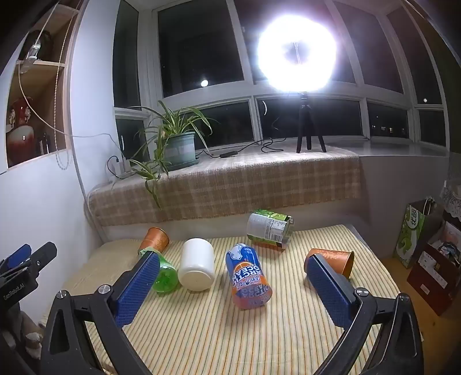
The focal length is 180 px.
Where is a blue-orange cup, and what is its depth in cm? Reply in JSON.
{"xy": [249, 278], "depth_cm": 26.0}
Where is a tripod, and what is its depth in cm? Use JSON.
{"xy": [305, 118], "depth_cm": 49.2}
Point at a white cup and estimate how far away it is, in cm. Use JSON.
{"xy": [197, 264], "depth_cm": 30.7}
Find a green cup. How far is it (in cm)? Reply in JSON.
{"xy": [165, 277], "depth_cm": 31.4}
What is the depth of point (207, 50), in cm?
95.0
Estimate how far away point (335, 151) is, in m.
0.47
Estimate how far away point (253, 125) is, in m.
1.14
